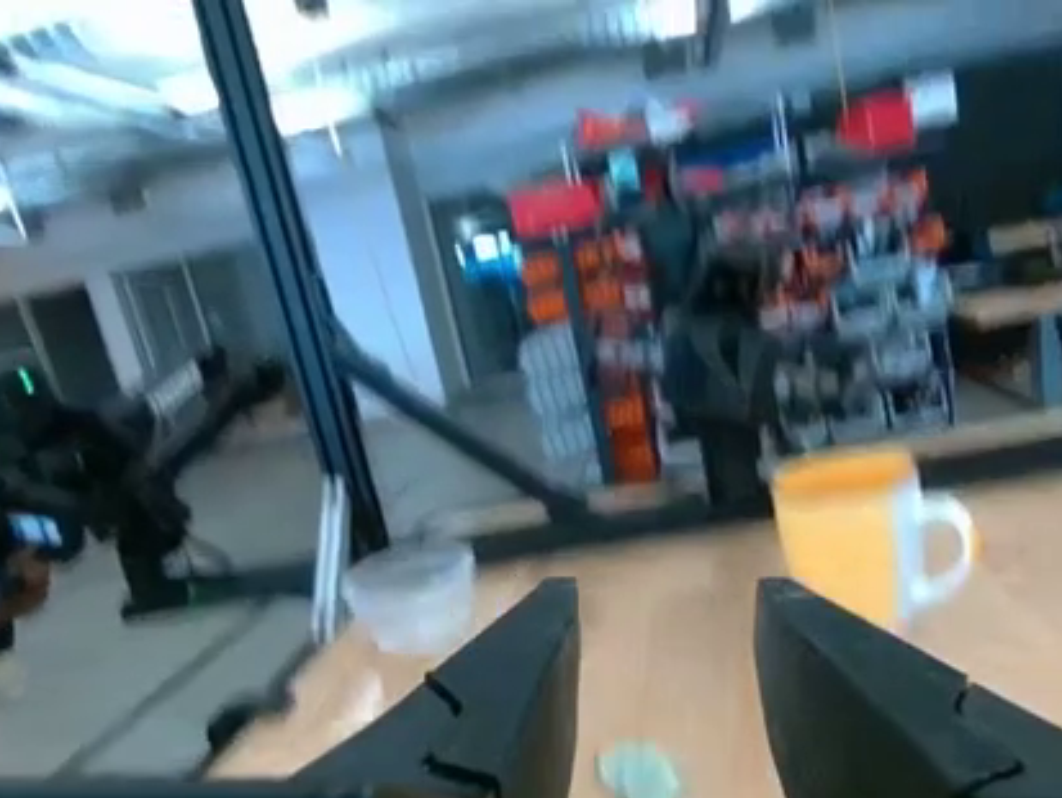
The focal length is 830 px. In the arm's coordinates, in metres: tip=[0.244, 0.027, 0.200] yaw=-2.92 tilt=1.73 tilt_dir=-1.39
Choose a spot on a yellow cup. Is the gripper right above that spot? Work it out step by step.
Yellow cup: pixel (855, 513)
Spot straight below the gripper: below the image
Offset right in the image ~ 0.123 m
Offset up in the image ~ 0.351 m
Image right, in the arm's axes = (cos(yaw), sin(yaw)) = (cos(-2.92), sin(-2.92)) = (-0.976, -0.220)
Image up, in the arm's axes = (-sin(yaw), cos(yaw)) = (0.220, -0.976)
Move = offset right * image right + offset up * image up = 0.123 * (-0.976, -0.220) + 0.351 * (0.220, -0.976) = (-0.043, -0.370) m
Target = tip + move = (0.244, 0.027) + (-0.043, -0.370) = (0.201, -0.343) m
Distance to move = sqrt((-0.043)**2 + (-0.370)**2) = 0.372 m
Lined up (within 0.02 m)? 0.372 >= 0.02, so no
